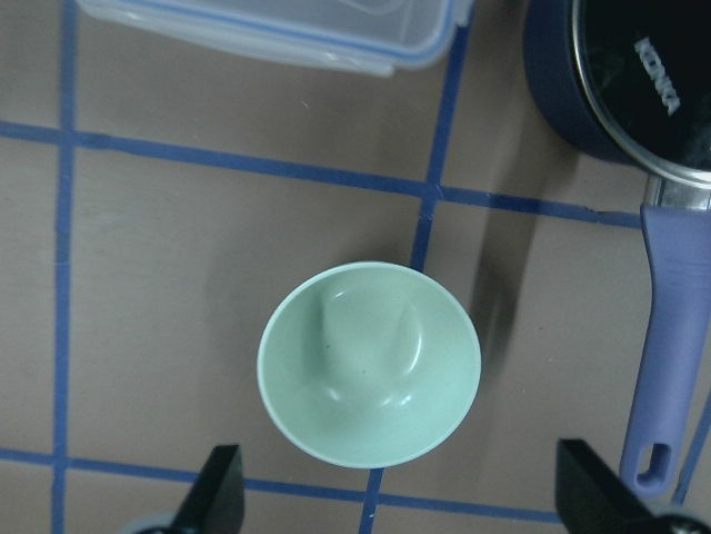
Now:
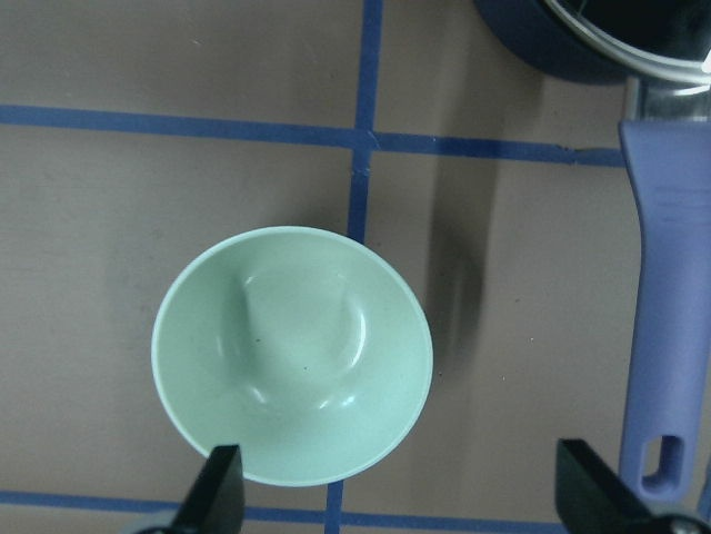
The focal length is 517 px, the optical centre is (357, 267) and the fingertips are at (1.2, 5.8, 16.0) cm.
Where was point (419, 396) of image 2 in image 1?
[464, 403]
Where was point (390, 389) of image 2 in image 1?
[438, 394]
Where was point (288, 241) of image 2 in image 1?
[368, 272]
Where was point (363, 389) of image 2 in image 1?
[413, 393]
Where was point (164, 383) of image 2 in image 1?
[264, 379]
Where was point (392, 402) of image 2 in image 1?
[440, 405]
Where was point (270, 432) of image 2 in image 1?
[335, 422]
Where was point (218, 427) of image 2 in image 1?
[297, 416]
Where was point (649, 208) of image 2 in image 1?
[660, 274]
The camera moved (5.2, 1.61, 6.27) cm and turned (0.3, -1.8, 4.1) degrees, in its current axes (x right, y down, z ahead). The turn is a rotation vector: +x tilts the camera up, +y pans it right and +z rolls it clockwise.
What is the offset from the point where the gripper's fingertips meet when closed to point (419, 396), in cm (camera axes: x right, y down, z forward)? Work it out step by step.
In image 1: (464, 403)
Lens distortion: small
Corrected for the turn = (464, 403) rotated by (-0.3, 1.8, -4.1) degrees = (491, 398)
Disparity in x = 491 - 419 = 72 px
Pixels from centre = 491 - 357 = 134 px
Depth = (focal length · move right - pixels from centre · move ahead) / disparity = (517 · 5.2 - 134 · 6.27) / 72 = (2688.4 - 840.18) / 72 = 1848.22 / 72 = 25.7 cm
Right of the camera = (x - centre x) · depth / focal length = (419 - 357) · 25.7 / 517 = 3.1 cm
Down from the camera = (y - centre y) · depth / focal length = (396 - 267) · 25.7 / 517 = 6.4 cm
Offset = (right, down, depth) - fingertips = (3.1, 6.4, 25.7) - (1.2, 5.8, 16.0) = (1.9, 0.6, 9.7) cm
If I closed now, would that point be between the fingertips? no
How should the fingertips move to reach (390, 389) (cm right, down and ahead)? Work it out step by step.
In image 1: (438, 394)
Lens distortion: small
Corrected for the turn = (438, 394) rotated by (-0.3, 1.8, -4.1) degrees = (464, 391)
Disparity in x = 464 - 390 = 74 px
Pixels from centre = 464 - 357 = 107 px
Depth = (focal length · move right - pixels from centre · move ahead) / disparity = (517 · 5.2 - 107 · 6.27) / 74 = (2688.4 - 670.89) / 74 = 2017.51 / 74 = 27.3 cm
Right of the camera = (x - centre x) · depth / focal length = (390 - 357) · 27.3 / 517 = 1.7 cm
Down from the camera = (y - centre y) · depth / focal length = (389 - 267) · 27.3 / 517 = 6.4 cm
Offset = (right, down, depth) - fingertips = (1.7, 6.4, 27.3) - (1.2, 5.8, 16.0) = (0.5, 0.6, 11.3) cm
If I closed now, would that point be between the fingertips? no
